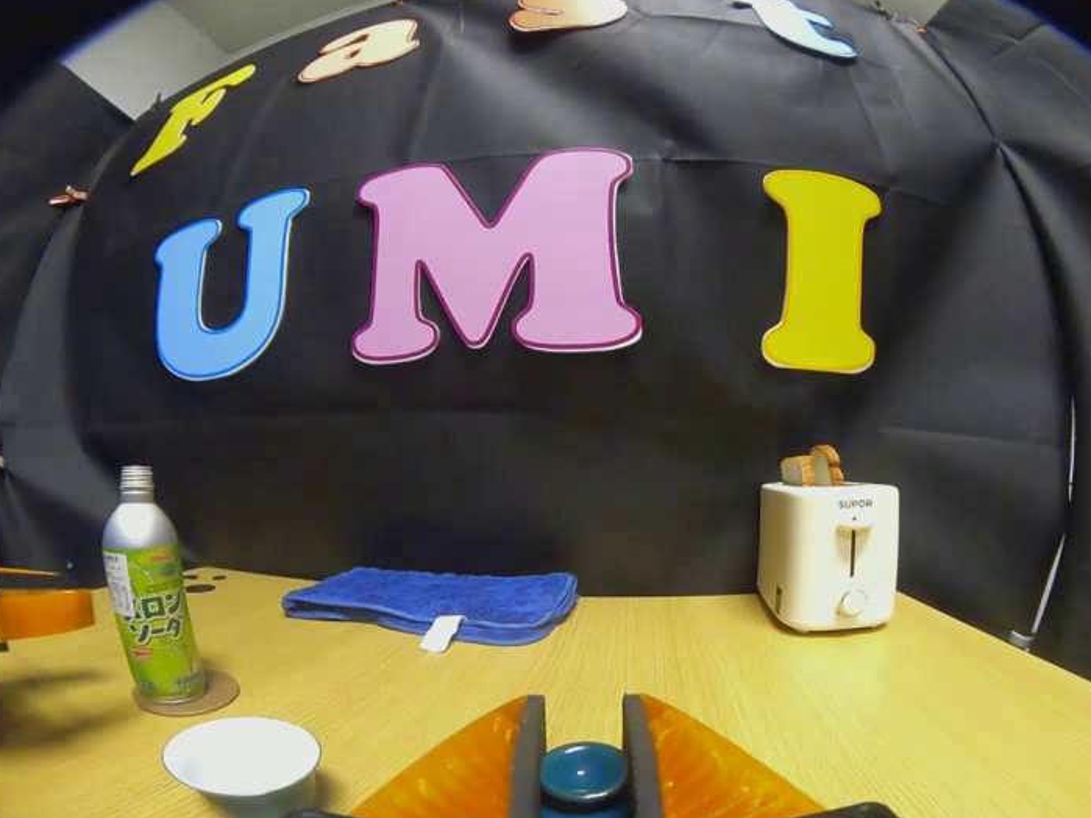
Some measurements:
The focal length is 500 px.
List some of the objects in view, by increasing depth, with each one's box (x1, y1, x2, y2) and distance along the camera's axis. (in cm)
1. white toaster: [757, 482, 899, 632]; 44.9 cm
2. blue towel: [283, 567, 577, 645]; 55.2 cm
3. colorful letter cutout: [353, 148, 641, 364]; 55.3 cm
4. colorful letter cutout: [762, 170, 880, 373]; 56.0 cm
5. colorful letter cutout: [155, 189, 309, 381]; 59.0 cm

